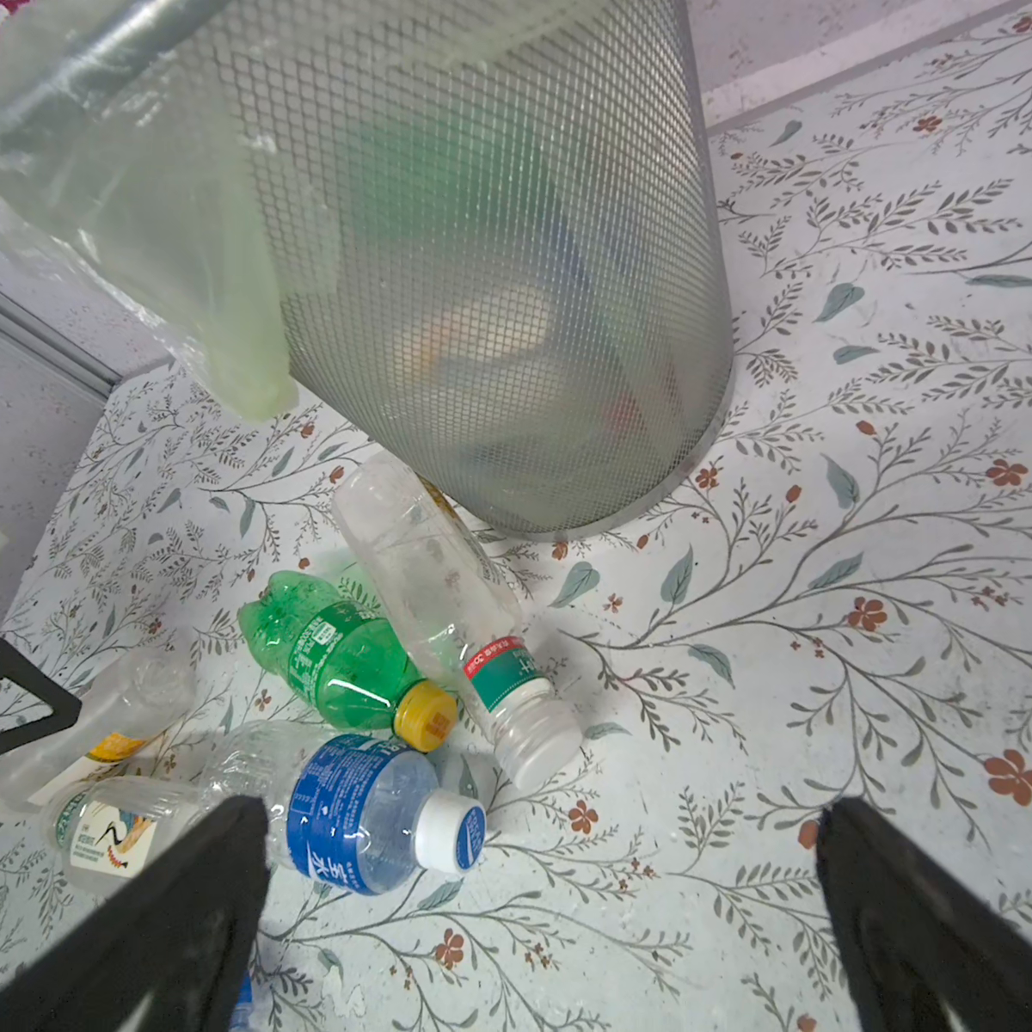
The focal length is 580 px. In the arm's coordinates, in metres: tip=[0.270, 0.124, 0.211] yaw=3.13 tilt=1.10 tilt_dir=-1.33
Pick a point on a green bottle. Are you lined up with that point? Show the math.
Green bottle: at (332, 650)
Going straight down, the gripper lands at: (752, 868)
Offset right in the image ≈ -0.193 m
Offset up in the image ≈ 0.100 m
Image right, in the arm's axes = (cos(yaw), sin(yaw)) = (cos(3.13), sin(3.13)) = (-1.000, 0.012)
Image up, in the arm's axes = (-sin(yaw), cos(yaw)) = (-0.012, -1.000)
Move = offset right × image right + offset up × image up = -0.193 × (-1.000, 0.012) + 0.100 × (-0.012, -1.000) = (0.192, -0.102) m
Goal = tip + move = (0.270, 0.124) + (0.192, -0.102) = (0.462, 0.022) m
Length of the move = √(0.192² + (-0.102)²) = 0.217 m
Lined up (within 0.02 m)? 0.217 ≥ 0.02, so no
